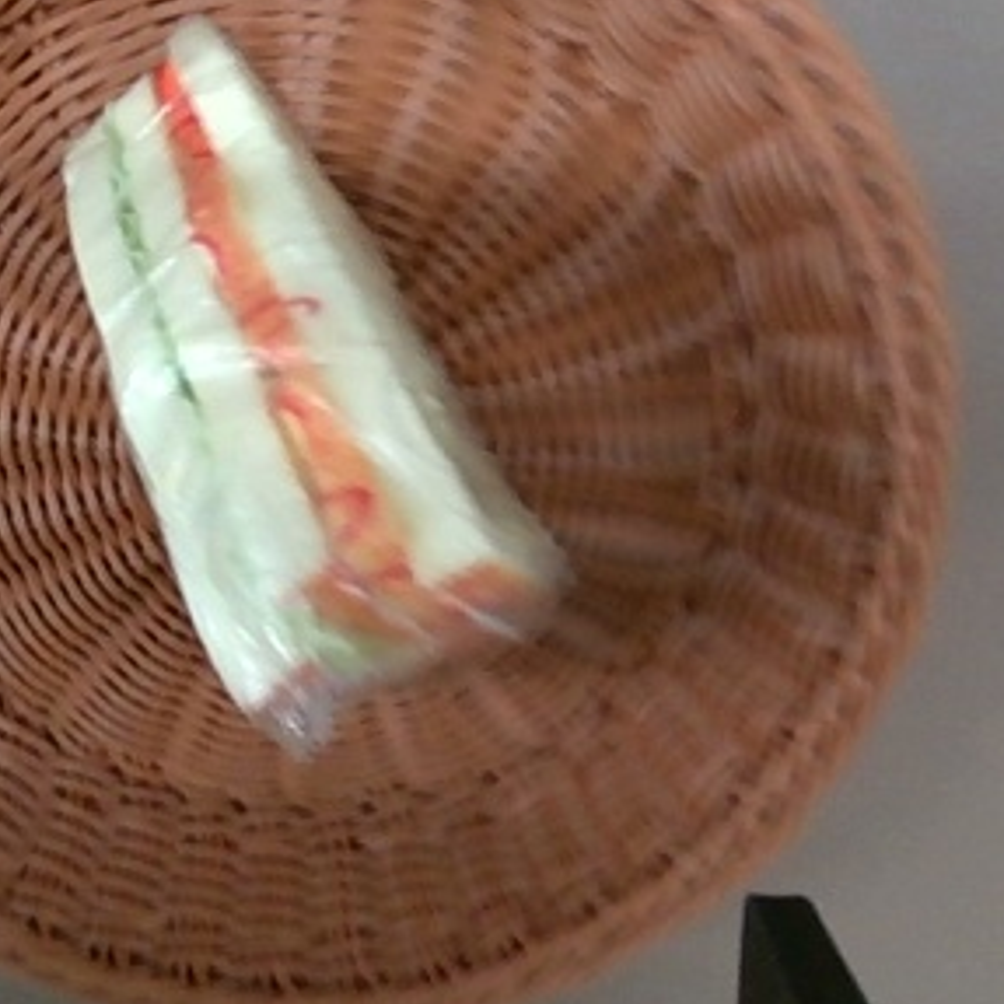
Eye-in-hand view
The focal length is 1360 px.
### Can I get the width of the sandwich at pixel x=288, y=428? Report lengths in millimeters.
About 55 mm.

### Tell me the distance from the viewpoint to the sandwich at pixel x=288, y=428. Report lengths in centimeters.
I'd say 22.8 cm.

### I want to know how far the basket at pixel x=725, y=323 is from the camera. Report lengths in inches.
Maybe 12.4 in.

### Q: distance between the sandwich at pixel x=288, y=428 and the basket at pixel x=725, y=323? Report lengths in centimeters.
Straight line: 13.0 cm.

